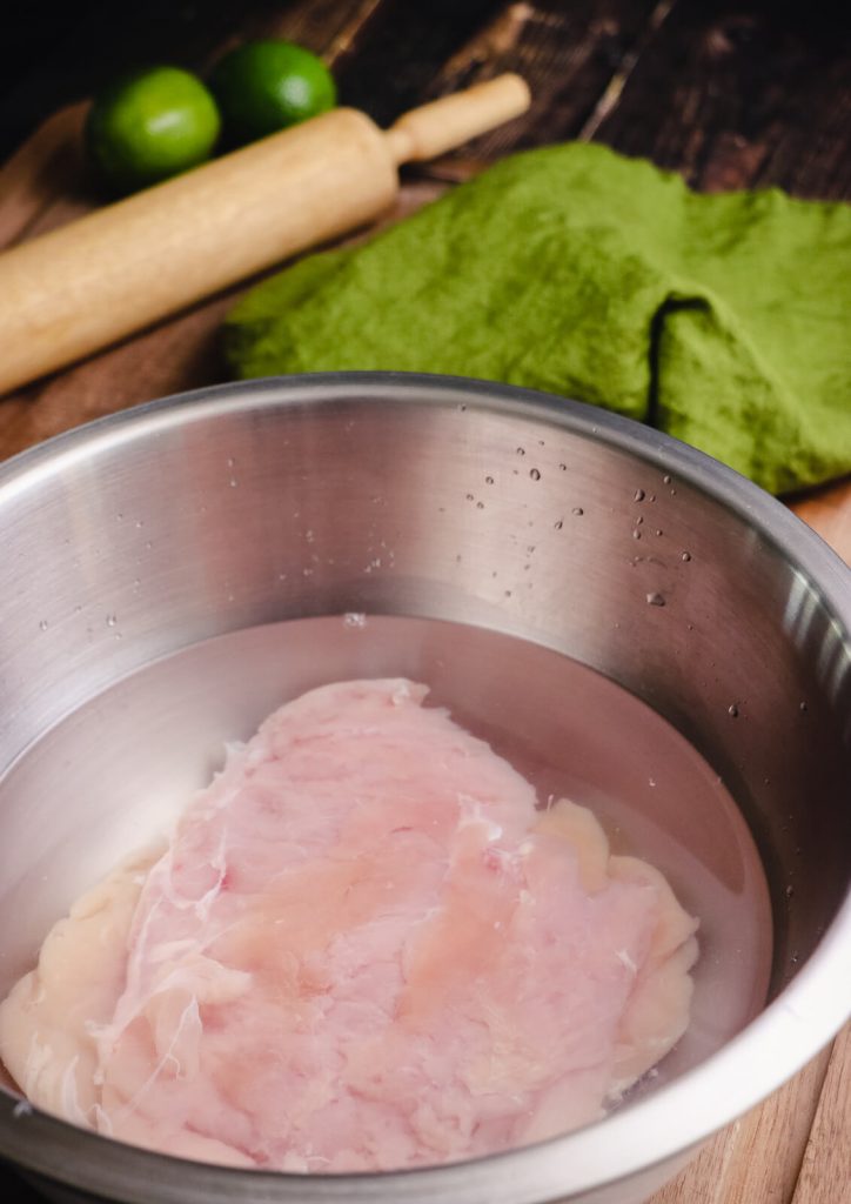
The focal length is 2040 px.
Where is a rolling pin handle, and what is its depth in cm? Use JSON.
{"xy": [456, 118], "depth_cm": 85.5}
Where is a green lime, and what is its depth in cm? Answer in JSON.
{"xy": [151, 127], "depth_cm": 82.0}
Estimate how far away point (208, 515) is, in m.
0.686
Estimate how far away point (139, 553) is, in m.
0.680
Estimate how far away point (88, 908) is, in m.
0.631
